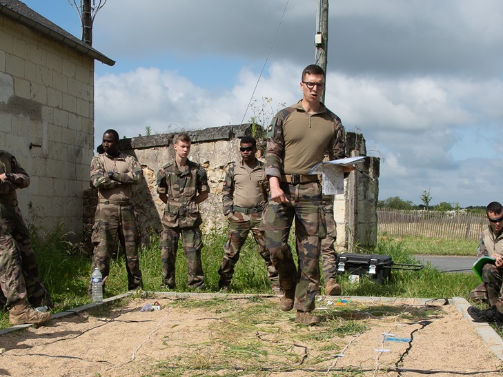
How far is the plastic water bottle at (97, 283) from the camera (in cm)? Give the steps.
Endpoints: (96, 268), (96, 302)
Actual size ≈ 38.8 cm
Apparent size = 302 - 268 = 34 px
Focal length ≈ 630 px
Distance = focal length × actual size / apparent size = 630 × 38.8 / 34 = 718.9 cm
